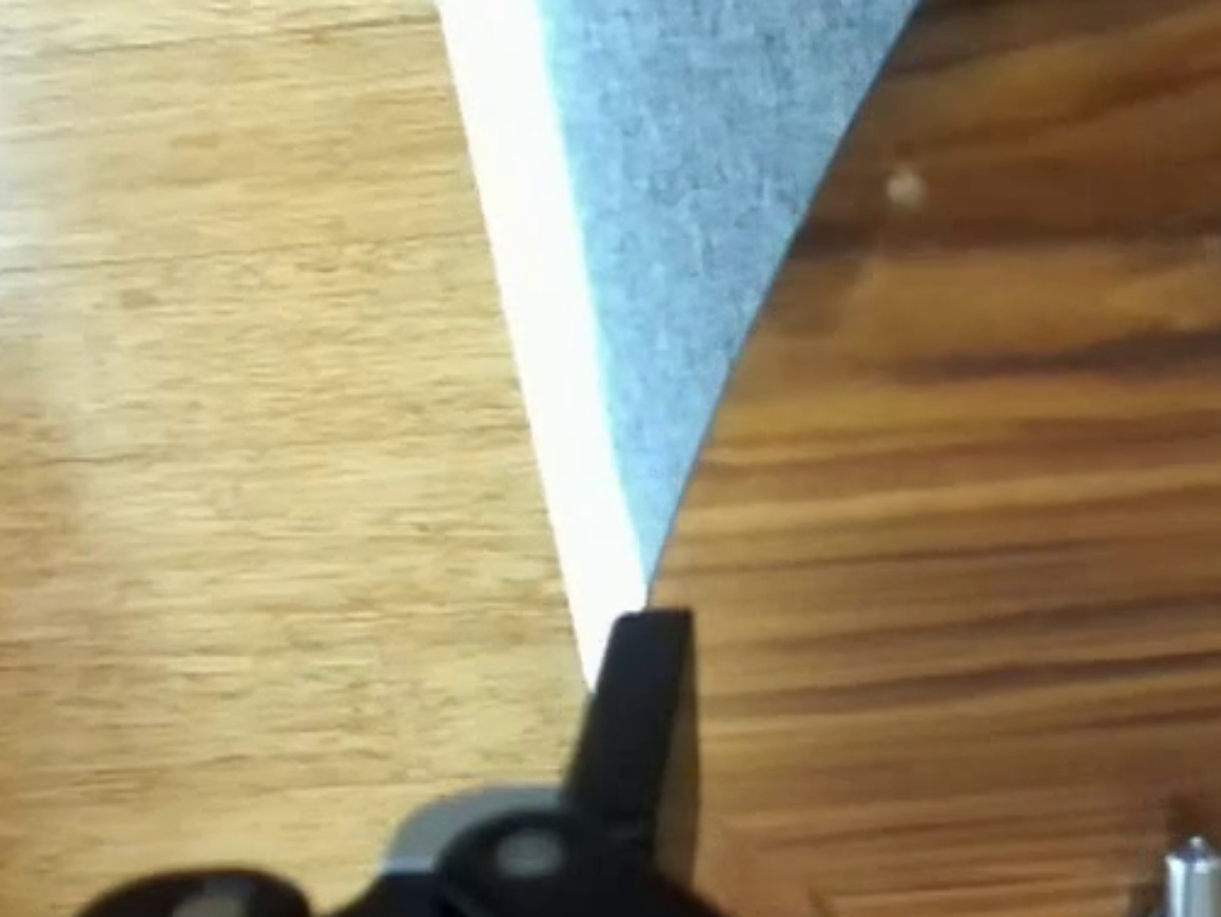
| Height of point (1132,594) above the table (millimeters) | 0 |
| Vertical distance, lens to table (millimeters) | 184 |
